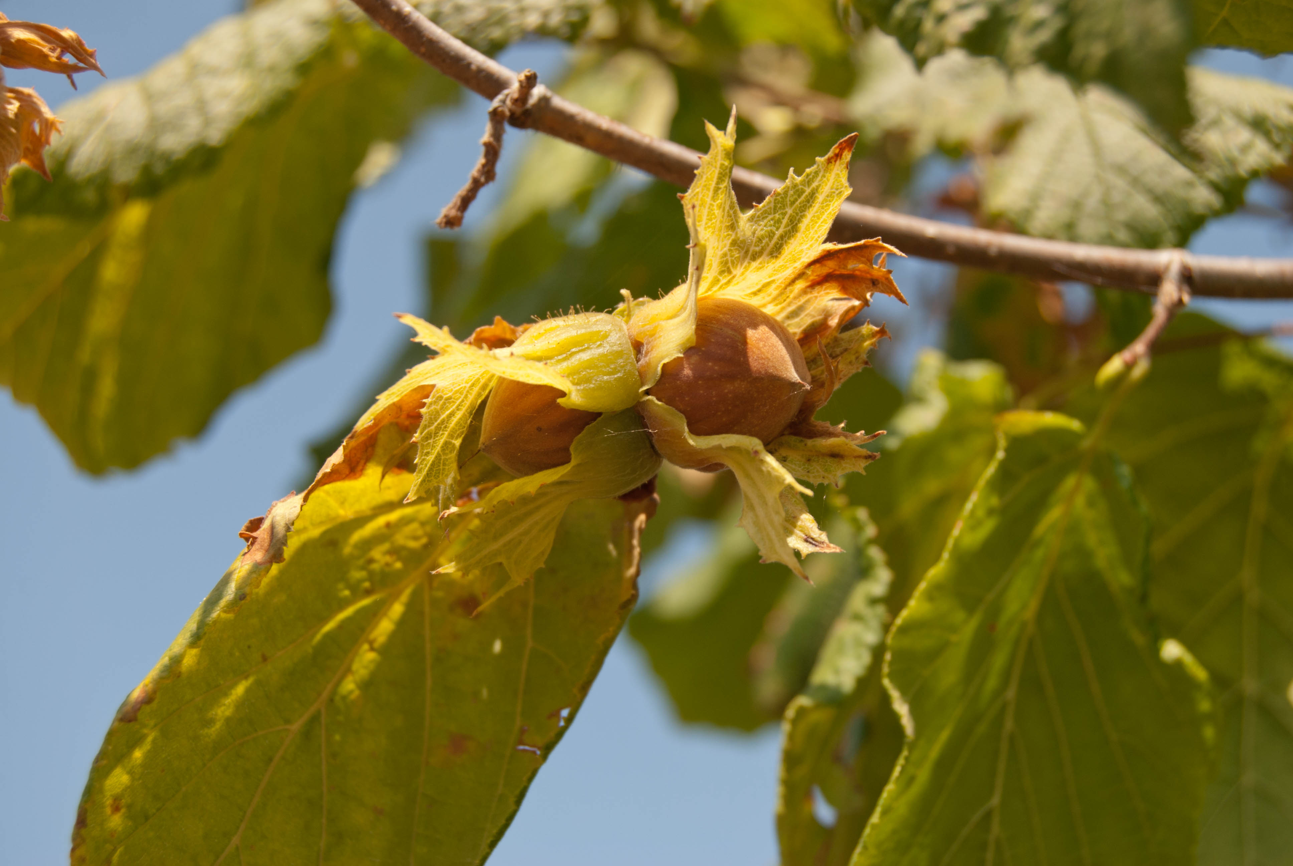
Looking at the picture, what's the actual width of the small twig at [490, 146] in inches? Answer in JSON.
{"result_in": 0.1}
For my lab report, what is the width of the hazelnut at [736, 373] in inches? Answer in JSON.
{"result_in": 0.7}
Need the small twig at [490, 146]'s length. Answer in inches. Answer in JSON.
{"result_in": 0.8}
